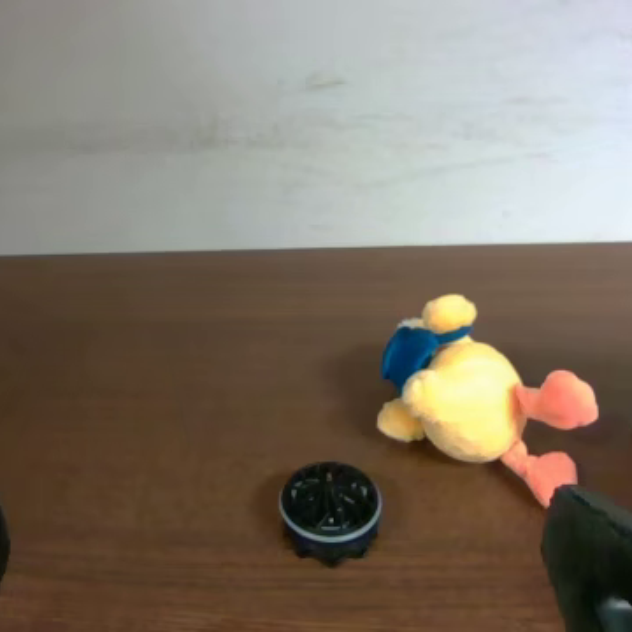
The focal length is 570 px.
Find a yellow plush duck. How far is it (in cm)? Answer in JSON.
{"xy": [466, 404], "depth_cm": 30.4}
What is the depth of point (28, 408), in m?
0.411
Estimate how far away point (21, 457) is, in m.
0.365
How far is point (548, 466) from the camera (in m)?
0.305
